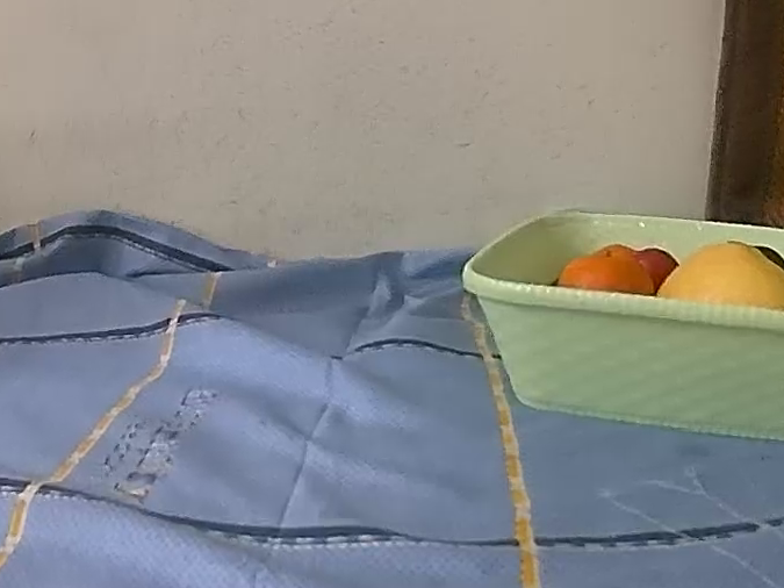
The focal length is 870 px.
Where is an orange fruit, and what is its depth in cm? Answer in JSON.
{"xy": [616, 271], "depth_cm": 31.8}
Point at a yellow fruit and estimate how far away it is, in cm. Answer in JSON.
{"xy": [719, 275], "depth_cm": 29.6}
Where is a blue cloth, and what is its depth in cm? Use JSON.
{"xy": [280, 517], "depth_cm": 25.9}
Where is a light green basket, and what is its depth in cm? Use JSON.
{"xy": [725, 370], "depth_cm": 28.7}
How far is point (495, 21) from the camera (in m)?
0.45
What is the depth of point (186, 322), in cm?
40.2
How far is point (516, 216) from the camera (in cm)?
49.4
